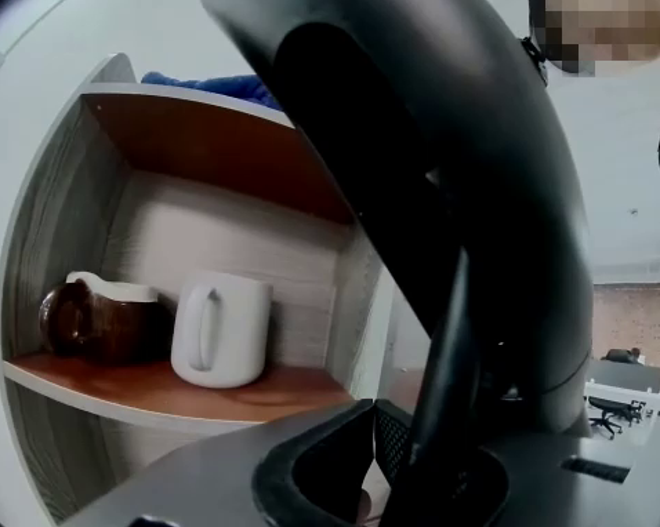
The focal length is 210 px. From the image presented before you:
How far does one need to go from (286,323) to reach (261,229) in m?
0.123

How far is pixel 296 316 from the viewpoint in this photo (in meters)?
0.267

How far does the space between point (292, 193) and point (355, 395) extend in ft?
0.764

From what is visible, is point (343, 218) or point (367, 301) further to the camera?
point (343, 218)

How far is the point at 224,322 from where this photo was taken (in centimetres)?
15.6

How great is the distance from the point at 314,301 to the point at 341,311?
1.68 inches

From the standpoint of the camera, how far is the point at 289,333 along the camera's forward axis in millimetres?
261

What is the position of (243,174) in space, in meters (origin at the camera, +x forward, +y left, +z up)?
(0.228, 0.097, 0.100)

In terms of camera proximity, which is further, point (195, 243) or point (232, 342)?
point (195, 243)

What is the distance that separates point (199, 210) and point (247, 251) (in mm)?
81

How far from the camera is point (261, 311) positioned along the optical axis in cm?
17.8

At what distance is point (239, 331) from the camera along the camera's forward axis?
162 millimetres

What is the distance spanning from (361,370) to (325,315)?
0.356 feet

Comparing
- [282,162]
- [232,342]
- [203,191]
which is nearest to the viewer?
[232,342]

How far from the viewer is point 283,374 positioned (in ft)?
0.716

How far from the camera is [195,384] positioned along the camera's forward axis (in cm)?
14.5

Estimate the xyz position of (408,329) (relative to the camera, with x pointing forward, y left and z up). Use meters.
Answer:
(0.322, -0.130, -0.110)

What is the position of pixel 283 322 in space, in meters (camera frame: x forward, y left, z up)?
(0.261, 0.060, -0.073)

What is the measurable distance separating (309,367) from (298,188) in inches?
8.80

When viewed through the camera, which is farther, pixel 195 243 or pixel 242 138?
pixel 195 243

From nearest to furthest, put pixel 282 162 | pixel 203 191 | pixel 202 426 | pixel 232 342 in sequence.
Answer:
pixel 202 426
pixel 232 342
pixel 282 162
pixel 203 191

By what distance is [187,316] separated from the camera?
0.501 feet

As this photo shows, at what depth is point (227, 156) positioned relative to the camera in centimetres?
20.1
